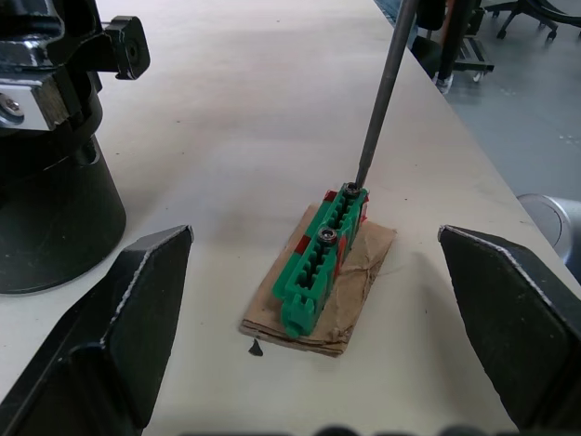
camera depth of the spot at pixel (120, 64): 8.5cm
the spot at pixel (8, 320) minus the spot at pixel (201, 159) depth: -5.3cm
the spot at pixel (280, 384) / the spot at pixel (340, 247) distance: 3.8cm
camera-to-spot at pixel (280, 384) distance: 8.4cm
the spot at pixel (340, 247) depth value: 10.0cm
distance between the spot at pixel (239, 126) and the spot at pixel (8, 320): 11.1cm
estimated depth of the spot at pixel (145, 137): 15.9cm
